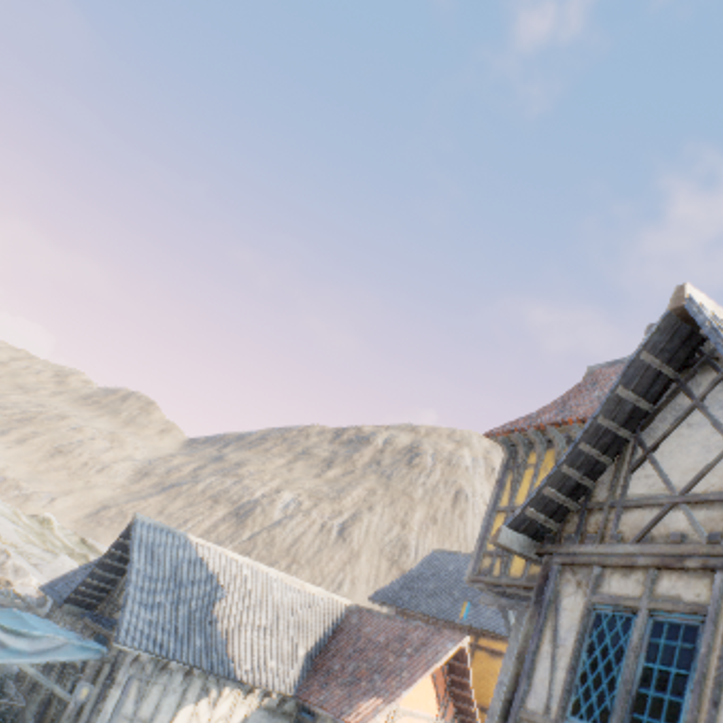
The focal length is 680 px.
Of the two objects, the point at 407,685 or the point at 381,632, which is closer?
the point at 407,685

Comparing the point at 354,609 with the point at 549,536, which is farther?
the point at 354,609

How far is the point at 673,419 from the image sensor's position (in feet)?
25.2

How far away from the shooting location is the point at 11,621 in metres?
16.3

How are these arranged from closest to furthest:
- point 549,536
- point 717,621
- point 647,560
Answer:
point 717,621 → point 647,560 → point 549,536

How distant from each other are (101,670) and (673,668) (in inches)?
597

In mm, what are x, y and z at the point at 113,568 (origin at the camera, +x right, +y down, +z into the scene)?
(-6886, 5983, 19281)

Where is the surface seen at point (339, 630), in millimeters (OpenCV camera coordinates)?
(-658, 8593, 20681)

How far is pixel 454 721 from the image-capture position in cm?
1828

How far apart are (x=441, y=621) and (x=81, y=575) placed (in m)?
12.5

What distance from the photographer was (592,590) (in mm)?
7345

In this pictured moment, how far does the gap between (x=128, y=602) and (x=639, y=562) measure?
13.4 meters

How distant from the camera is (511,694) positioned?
25.4 ft

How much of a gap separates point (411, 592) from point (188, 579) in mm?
9994

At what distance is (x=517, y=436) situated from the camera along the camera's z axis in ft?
42.5

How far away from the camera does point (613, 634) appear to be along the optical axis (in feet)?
22.2

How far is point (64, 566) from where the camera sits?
3447cm

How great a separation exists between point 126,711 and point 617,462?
1371 centimetres

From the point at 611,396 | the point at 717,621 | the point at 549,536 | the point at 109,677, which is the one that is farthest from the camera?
the point at 109,677

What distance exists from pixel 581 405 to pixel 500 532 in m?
4.85

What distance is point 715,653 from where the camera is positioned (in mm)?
5568

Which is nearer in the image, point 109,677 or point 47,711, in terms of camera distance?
point 109,677

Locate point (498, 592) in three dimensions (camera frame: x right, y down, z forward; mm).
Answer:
(2635, 4454, 12308)
